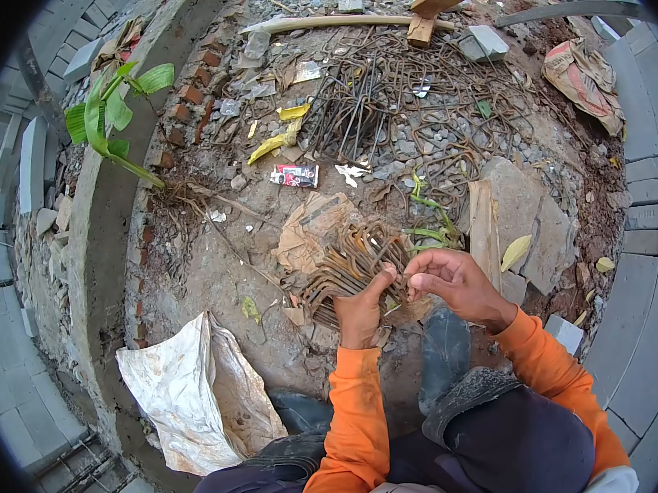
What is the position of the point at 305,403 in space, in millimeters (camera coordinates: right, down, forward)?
(-60, 360, 499)

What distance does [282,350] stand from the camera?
1.851 feet

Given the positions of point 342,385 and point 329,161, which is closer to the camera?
point 342,385

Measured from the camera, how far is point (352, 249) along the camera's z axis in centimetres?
36.4

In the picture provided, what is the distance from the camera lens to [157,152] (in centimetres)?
53.9

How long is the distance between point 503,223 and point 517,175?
11.7cm

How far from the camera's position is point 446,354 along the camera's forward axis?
446 millimetres

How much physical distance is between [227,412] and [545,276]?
89.0 centimetres

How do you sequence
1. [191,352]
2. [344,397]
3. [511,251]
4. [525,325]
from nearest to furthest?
[525,325]
[344,397]
[511,251]
[191,352]

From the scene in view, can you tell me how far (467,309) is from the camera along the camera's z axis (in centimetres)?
26.2

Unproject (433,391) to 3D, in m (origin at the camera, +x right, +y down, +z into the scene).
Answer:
(0.209, 0.297, 0.423)

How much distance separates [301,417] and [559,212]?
0.801 metres

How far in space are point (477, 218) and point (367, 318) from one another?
1.013 ft

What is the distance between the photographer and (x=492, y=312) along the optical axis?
254 mm

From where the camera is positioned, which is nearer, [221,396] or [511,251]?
[511,251]

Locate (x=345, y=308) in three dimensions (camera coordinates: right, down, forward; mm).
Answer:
(22, 82, 329)

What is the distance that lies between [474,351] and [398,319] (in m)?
0.218

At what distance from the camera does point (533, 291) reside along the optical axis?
51.8 centimetres

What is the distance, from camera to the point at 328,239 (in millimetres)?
563

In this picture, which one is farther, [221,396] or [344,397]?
[221,396]

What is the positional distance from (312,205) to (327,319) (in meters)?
0.275

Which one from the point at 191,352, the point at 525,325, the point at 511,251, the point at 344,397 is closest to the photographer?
the point at 525,325

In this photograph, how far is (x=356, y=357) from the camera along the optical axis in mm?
317
